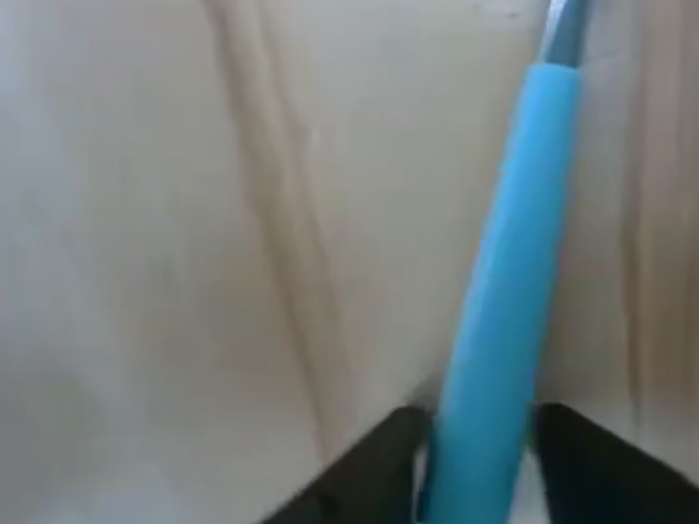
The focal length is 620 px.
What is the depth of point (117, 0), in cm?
8.6
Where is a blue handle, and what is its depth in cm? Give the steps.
Position in the image: (498, 351)
Opposite edges: (460, 333), (540, 348)
Apparent size = √((540 - 460)² + (348 - 333)²) = 81 px
Physical size ≈ 1.2 cm
Depth = focal length · physical size / apparent size = 620 · 1.2 / 81 = 9.2 cm
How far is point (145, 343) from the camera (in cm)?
10.2
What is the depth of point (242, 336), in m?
0.101
